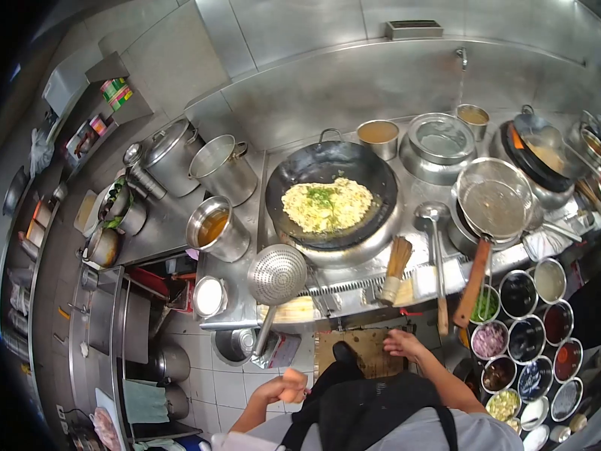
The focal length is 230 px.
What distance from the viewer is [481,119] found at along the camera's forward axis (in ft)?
2.656

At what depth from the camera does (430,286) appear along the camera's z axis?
58.9 centimetres

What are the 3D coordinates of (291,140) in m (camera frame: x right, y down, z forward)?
(-0.064, -0.491, 1.294)

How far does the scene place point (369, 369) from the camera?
119.0cm

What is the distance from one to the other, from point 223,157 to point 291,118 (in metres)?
0.401

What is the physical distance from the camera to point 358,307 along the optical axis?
688 millimetres

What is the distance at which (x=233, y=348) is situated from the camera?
115.4 centimetres

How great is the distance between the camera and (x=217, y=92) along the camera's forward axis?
91.8 centimetres

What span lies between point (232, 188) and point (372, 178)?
65.8 centimetres

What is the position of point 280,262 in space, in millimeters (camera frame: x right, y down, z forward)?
(-80, 143, 888)

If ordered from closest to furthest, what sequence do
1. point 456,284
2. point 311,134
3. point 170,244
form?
point 456,284
point 170,244
point 311,134

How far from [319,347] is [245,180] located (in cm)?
110.7

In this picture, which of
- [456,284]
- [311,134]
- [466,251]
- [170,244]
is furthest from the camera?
[311,134]

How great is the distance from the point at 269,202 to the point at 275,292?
1.093 feet

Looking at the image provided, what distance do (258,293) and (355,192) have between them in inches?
20.22

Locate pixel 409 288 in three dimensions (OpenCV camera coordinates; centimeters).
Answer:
(34.4, 20.6, 66.7)

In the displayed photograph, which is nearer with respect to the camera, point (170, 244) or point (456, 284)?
point (456, 284)

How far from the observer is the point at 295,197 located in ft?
2.791

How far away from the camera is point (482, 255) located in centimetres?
48.8

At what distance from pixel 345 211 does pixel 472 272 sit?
1.466 feet

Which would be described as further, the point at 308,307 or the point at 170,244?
the point at 170,244

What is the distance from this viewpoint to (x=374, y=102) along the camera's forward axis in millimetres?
1056

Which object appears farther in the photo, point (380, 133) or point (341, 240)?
point (380, 133)
